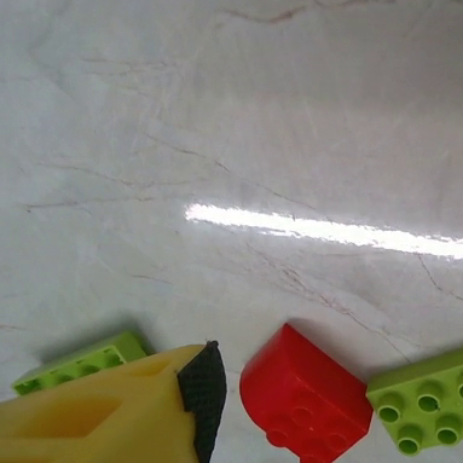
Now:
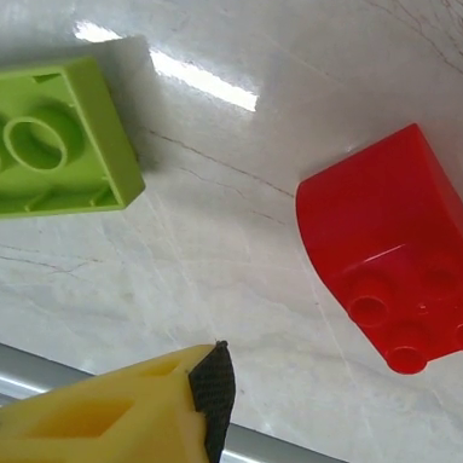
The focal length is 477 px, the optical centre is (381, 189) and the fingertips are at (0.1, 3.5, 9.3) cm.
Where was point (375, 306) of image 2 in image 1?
[280, 435]
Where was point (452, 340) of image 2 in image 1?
[330, 448]
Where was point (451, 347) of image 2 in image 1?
[331, 452]
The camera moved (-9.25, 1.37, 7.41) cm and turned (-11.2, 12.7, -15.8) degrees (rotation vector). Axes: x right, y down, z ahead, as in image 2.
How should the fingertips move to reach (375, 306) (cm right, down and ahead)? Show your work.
Same point in image 1: (280, 435)
Lens distortion: small
With the camera's turn undone = (280, 435) rotated by (11.2, -12.7, 15.8) degrees = (122, 292)
Parallax in x = 122 - 375 = -253 px
Pixels from centre = 122 - 381 = -259 px
Depth = (focal length * move right - pixels from centre * move ahead) / parallax = (477 * (-9.25) - (-259) * 7.41) / (-253) = (-4412.25 - (-1919.19)) / (-253) = -2493.06 / (-253) = 9.9 cm
Right of the camera = (x - centre x) * depth / focal length = (375 - 381) * 9.9 / 477 = -0.1 cm
Down from the camera = (y - centre y) * depth / focal length = (306 - 189) * 9.9 / 477 = 2.4 cm
From the fingertips = (right, down, depth) - fingertips = (-0.1, 2.4, 9.9) - (0.1, 3.5, 9.3) = (-0.2, -1.1, 0.6) cm
Between the fingers? maybe
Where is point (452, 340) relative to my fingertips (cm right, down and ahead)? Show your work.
Same point in image 1: (330, 448)
Lens distortion: small
With the camera's turn undone = (330, 448) rotated by (11.2, -12.7, 15.8) degrees = (172, 313)
Parallax in x = 172 - 452 = -280 px
Pixels from centre = 172 - 381 = -209 px
Depth = (focal length * move right - pixels from centre * move ahead) / parallax = (477 * (-9.25) - (-209) * 7.41) / (-280) = (-4412.25 - (-1548.69)) / (-280) = -2863.56 / (-280) = 10.2 cm
Right of the camera = (x - centre x) * depth / focal length = (452 - 381) * 10.2 / 477 = 1.5 cm
Down from the camera = (y - centre y) * depth / focal length = (340 - 189) * 10.2 / 477 = 3.2 cm
From the fingertips = (right, down, depth) - fingertips = (1.5, 3.2, 10.2) - (0.1, 3.5, 9.3) = (1.4, -0.3, 0.9) cm
Between the fingers? maybe
